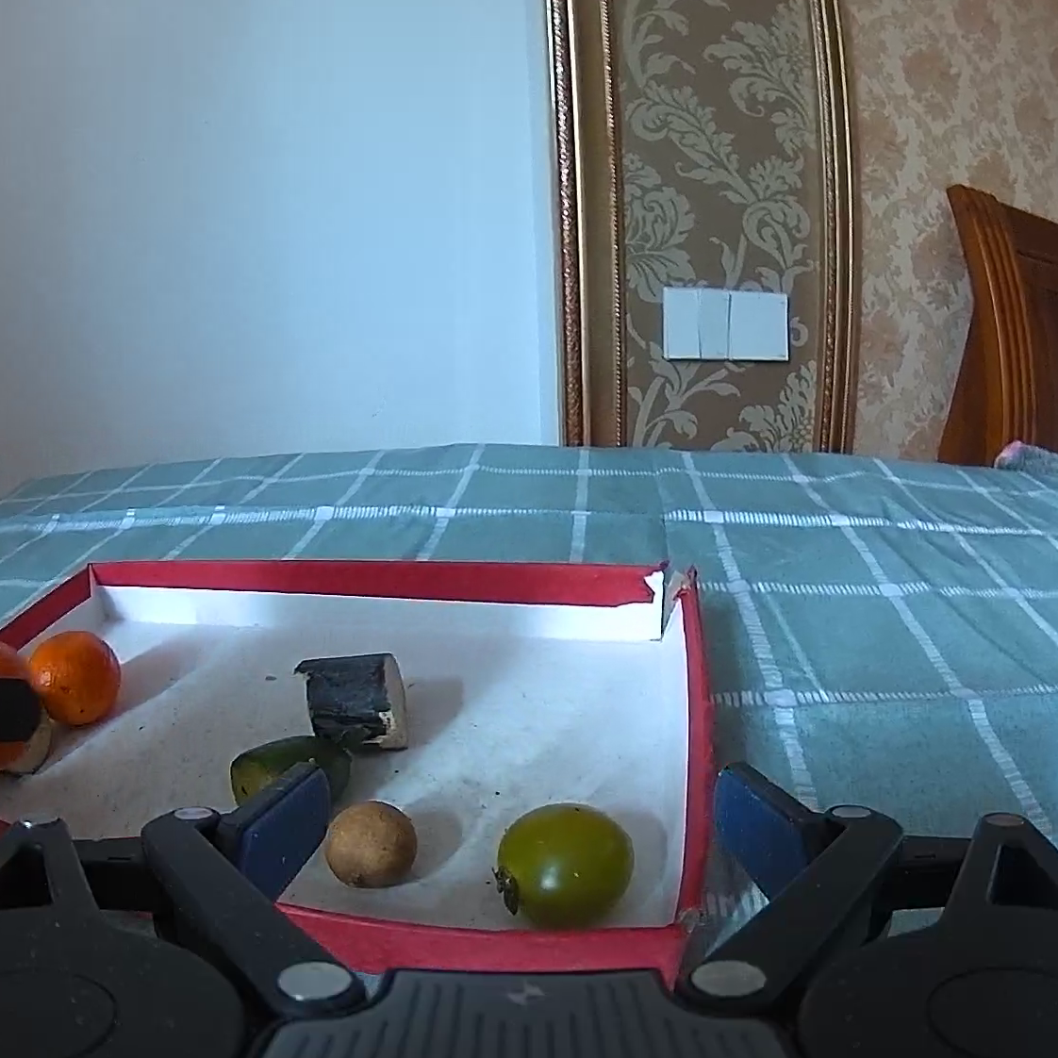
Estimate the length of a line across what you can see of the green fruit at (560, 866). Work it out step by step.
Actual span ≈ 3.5 cm
Endpoints: (497, 866), (633, 866)
Span in pixels = 633 − 497 = 136 px
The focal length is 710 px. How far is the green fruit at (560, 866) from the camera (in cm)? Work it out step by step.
Distance = focal length × actual span ÷ span in pixels = 710 × 3.5 ÷ 136 = 18.3 cm
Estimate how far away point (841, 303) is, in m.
0.81
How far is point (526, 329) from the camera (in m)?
0.85
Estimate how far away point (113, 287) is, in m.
0.73
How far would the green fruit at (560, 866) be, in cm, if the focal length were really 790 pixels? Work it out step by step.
Distance = focal length × actual span ÷ span in pixels = 790 × 3.5 ÷ 136 = 20.3 cm
